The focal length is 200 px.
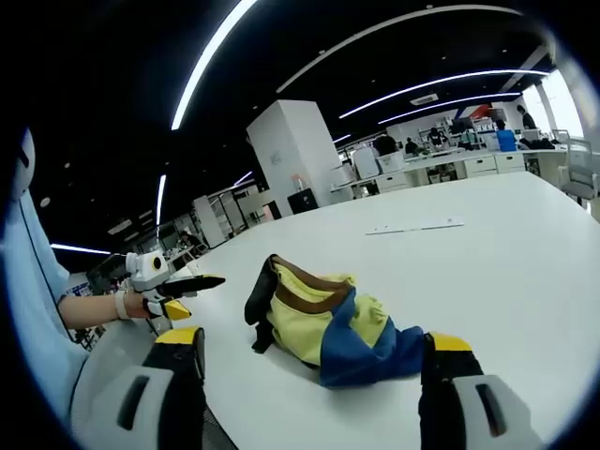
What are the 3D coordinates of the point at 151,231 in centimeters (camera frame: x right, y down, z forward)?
(-497.5, -31.4, 470.9)

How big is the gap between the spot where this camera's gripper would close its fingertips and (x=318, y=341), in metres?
0.108

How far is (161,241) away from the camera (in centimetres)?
490.2

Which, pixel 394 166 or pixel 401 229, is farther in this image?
pixel 394 166

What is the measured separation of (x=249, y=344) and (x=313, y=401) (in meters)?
0.170

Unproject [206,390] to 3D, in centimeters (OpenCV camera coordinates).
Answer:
(-15.6, 22.5, 20.3)

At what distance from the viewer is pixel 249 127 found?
10.375 feet

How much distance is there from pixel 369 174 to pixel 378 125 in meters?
4.406

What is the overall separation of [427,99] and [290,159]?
5009 mm

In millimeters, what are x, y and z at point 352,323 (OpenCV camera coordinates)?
(50, 100, 219)

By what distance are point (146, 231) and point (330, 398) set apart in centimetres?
680.7

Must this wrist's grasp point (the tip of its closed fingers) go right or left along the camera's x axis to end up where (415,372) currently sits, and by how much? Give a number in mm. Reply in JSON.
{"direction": "right", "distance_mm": 97}

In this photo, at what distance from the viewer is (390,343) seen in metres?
0.172

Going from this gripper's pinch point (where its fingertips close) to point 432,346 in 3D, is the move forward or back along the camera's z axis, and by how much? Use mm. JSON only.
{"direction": "back", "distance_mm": 53}

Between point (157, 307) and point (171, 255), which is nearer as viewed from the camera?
point (157, 307)

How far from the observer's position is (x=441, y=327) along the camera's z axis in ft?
0.605

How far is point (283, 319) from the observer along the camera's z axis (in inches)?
9.37

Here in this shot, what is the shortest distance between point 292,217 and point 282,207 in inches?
79.28

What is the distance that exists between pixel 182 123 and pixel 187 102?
443 millimetres

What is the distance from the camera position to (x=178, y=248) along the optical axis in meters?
4.657

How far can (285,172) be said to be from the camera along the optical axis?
3.099 m

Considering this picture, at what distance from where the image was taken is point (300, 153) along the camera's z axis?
108.66 inches

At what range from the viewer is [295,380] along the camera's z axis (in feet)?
0.654

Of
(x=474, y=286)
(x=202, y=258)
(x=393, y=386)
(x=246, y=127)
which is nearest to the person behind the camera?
(x=393, y=386)

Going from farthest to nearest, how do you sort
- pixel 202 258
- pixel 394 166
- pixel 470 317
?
pixel 394 166, pixel 202 258, pixel 470 317

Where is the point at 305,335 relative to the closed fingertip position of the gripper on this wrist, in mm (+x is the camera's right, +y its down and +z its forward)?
(-18, 59, 93)

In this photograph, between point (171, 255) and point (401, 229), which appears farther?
point (171, 255)
